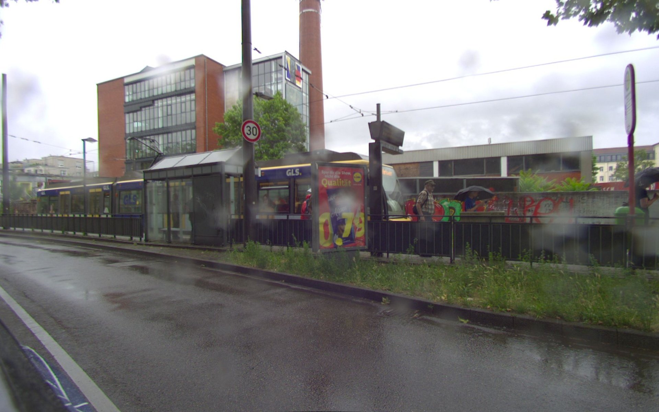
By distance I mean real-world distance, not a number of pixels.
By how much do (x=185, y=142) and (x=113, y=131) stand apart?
43.7 ft

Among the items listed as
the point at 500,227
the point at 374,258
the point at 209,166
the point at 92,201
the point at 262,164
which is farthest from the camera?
the point at 92,201

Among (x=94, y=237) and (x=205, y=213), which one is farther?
(x=94, y=237)

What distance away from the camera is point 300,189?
10222 mm

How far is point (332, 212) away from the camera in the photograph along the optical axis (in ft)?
23.8

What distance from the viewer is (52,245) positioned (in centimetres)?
1518

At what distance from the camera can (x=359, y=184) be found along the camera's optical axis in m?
7.59

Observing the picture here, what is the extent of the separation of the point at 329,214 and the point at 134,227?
9.49 metres

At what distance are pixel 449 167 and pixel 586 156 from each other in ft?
24.0

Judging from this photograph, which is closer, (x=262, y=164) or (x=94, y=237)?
(x=262, y=164)

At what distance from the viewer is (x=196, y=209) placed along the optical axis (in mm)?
11119

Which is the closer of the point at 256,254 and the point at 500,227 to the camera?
the point at 500,227

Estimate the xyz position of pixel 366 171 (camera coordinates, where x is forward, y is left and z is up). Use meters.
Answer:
(7.60, -0.93, 0.72)

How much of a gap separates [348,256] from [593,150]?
19592 mm

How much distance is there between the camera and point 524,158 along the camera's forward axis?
2070 cm

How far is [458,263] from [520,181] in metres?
11.5

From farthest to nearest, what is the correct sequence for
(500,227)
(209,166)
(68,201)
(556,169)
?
(556,169) → (68,201) → (209,166) → (500,227)

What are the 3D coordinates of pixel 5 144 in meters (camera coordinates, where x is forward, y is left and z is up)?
(22.50, 20.94, 3.84)

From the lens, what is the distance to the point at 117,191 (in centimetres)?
1884

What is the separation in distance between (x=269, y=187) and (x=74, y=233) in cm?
1028

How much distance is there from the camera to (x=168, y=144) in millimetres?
40280

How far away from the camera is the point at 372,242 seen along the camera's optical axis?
7976 mm

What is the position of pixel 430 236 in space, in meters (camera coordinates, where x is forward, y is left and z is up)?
(7.37, -2.28, -0.66)
